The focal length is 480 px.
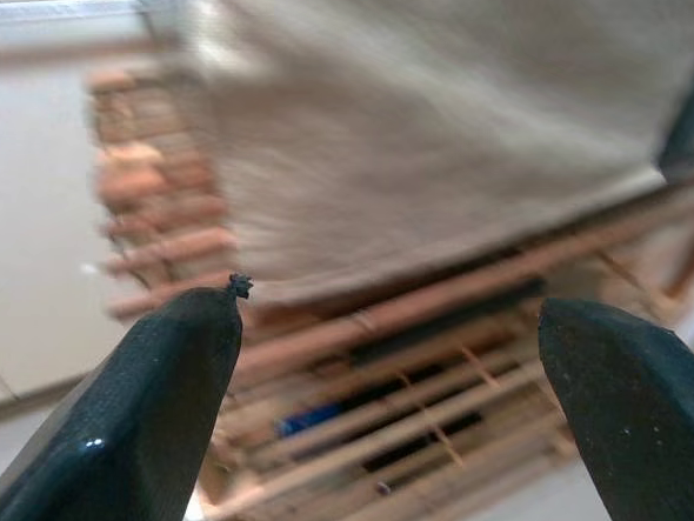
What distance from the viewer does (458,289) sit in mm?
322

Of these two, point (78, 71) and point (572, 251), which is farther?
point (78, 71)

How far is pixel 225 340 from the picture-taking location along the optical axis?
3.54 inches

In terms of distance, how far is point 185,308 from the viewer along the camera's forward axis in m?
0.080

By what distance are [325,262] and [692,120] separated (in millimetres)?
257

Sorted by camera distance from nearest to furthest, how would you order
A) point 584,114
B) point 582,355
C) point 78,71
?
point 582,355, point 584,114, point 78,71

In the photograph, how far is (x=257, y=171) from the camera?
23.9 cm

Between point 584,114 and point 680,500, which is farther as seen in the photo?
point 584,114

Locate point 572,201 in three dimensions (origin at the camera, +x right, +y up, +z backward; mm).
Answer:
(145, 38, -306)

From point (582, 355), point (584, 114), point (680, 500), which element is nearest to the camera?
point (680, 500)

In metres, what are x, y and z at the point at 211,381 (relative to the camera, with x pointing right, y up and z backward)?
(-0.024, -0.021, -0.085)

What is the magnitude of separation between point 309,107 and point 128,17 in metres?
0.491

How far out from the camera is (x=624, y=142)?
0.962 feet

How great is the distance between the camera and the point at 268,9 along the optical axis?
195 mm

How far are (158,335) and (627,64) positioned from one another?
283mm

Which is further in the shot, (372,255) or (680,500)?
(372,255)

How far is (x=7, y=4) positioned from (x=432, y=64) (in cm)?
56.2

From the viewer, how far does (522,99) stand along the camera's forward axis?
0.805ft

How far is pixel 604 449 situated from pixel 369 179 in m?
0.188

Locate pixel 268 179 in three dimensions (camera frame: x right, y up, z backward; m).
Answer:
(-0.039, 0.041, -0.241)

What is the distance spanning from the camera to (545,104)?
0.829 ft

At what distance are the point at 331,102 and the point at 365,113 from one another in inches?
0.67

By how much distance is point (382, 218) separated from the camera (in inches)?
10.40
